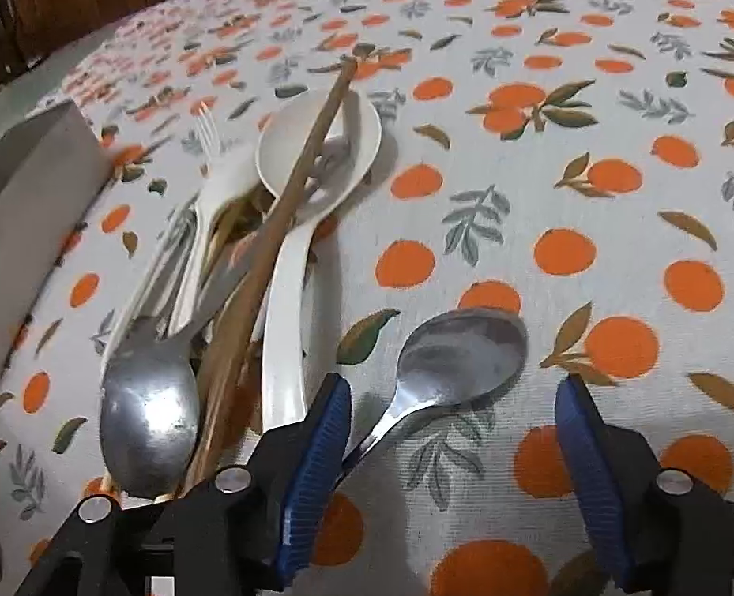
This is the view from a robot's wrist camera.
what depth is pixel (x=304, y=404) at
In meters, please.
0.128 meters
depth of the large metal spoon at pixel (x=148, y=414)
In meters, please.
0.140 meters
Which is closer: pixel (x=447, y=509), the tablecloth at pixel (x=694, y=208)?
pixel (x=447, y=509)
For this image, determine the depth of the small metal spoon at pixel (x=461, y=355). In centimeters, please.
13.2 centimeters
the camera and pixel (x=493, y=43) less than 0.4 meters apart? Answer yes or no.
yes
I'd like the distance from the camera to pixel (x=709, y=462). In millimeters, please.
99 millimeters
